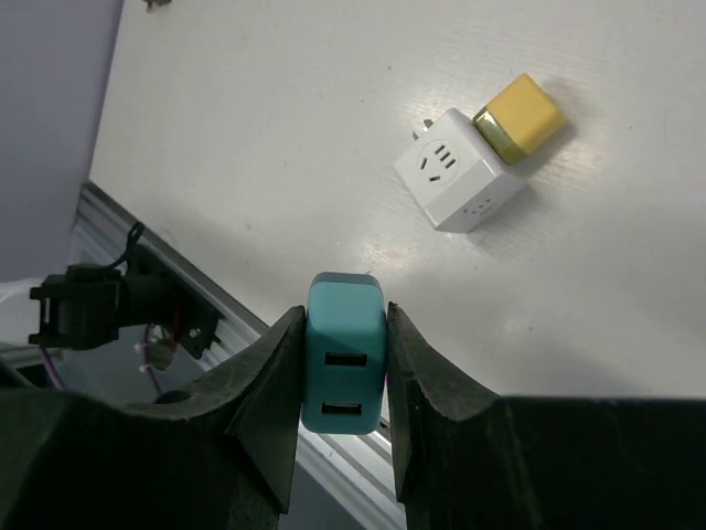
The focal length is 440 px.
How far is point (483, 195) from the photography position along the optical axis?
0.281m

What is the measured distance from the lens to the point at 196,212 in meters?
0.538

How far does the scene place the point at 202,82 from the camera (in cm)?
52.6

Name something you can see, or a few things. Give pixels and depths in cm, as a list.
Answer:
- socket (458, 182): 27.8 cm
- plug (344, 370): 12.9 cm

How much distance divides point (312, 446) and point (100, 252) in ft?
1.591

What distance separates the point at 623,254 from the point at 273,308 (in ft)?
1.077

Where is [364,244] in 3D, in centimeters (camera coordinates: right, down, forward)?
(0.2, -1.6, 39.4)

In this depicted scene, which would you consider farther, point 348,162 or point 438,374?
point 348,162

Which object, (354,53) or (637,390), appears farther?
(354,53)

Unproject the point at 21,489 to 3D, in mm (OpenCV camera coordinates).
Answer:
(-24, 16, 30)

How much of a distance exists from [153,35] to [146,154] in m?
0.160

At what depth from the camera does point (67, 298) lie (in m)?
0.432

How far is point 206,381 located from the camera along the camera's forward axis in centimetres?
8.4

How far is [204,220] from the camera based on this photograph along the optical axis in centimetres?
52.9

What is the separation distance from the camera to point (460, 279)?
34.1 centimetres

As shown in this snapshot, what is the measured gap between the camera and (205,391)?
7.8 centimetres

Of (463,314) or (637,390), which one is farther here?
(463,314)

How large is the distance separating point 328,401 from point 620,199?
0.800ft
